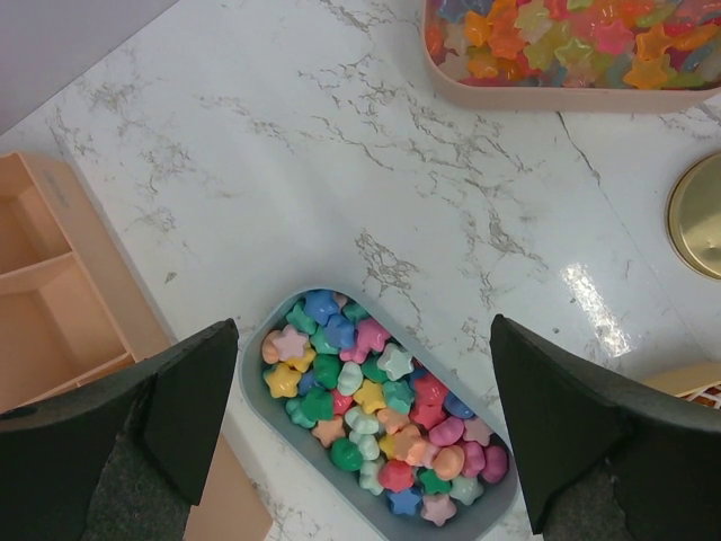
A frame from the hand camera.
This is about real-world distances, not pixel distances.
Point 390,73 lies at a distance from point 373,462 of about 267 mm.
From the lens, point 234,63 is about 321 mm away.
Measured from the camera, point 390,73 is 305 mm away.
Measured in 3D, the distance from point 240,30 to point 234,63 is 24 mm.
The distance from the camera to point 15,319 comes out to 295 mm.
Point 373,462 has a depth from the camera of 298 mm.
Point 277,32 appears at a camera distance of 315 mm.
